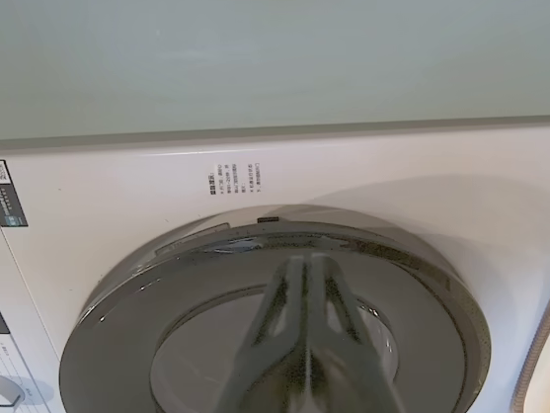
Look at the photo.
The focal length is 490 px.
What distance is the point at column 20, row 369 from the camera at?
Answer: 0.531 m
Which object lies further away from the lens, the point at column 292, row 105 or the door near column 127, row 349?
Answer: the door near column 127, row 349
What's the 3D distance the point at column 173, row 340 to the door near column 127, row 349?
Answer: 0.045 m
